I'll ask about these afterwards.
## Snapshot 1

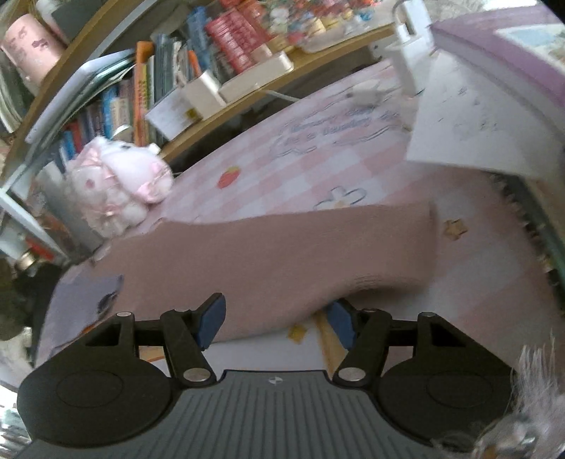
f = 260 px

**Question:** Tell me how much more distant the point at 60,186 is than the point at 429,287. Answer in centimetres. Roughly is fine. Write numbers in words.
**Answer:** thirty centimetres

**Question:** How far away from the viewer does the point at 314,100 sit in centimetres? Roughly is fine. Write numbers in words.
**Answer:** thirty-four centimetres

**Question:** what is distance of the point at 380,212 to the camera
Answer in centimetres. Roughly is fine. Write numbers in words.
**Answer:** seventeen centimetres

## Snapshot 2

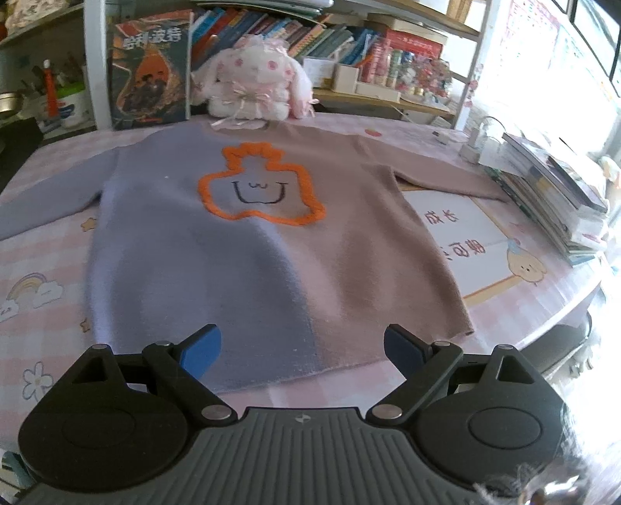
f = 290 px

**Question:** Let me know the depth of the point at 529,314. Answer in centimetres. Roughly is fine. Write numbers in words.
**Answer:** twenty-seven centimetres

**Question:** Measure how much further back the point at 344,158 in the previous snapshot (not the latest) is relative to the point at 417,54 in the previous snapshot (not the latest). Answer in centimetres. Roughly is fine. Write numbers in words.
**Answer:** eight centimetres

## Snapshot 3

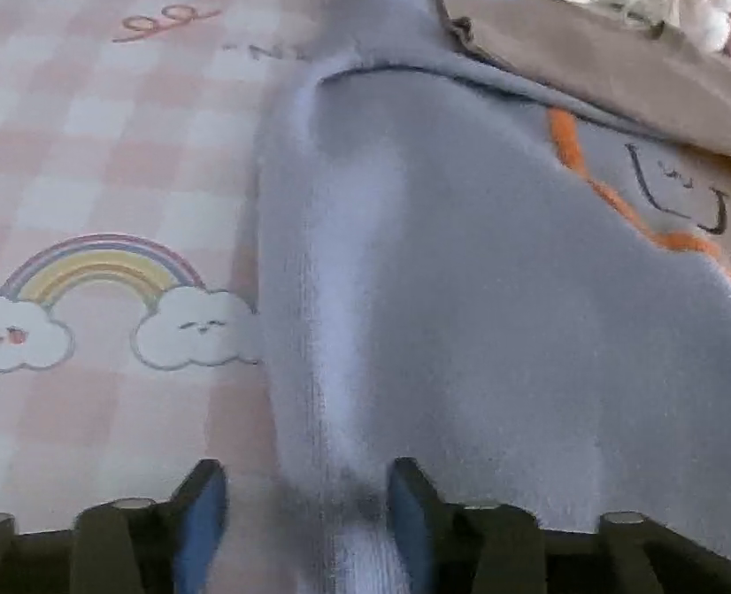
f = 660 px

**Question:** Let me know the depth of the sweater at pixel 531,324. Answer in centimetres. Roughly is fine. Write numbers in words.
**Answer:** twenty-one centimetres

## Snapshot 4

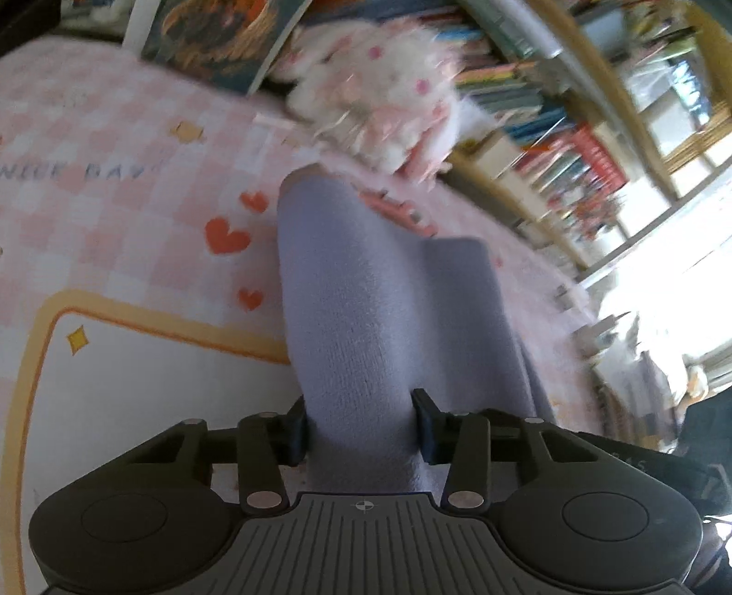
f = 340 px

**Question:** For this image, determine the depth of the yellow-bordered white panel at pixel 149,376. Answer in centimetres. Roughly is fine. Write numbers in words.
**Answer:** fifteen centimetres

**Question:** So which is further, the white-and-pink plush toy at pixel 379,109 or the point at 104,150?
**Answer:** the white-and-pink plush toy at pixel 379,109

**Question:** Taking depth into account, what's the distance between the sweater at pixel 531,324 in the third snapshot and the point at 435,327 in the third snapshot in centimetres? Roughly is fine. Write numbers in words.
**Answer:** three centimetres

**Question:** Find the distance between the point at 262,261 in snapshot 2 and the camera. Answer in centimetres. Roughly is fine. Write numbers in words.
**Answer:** twenty-four centimetres

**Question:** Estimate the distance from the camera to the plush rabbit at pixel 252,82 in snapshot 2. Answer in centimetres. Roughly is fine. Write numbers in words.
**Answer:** forty-six centimetres

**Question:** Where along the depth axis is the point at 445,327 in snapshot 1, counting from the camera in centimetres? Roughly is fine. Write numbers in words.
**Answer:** seven centimetres

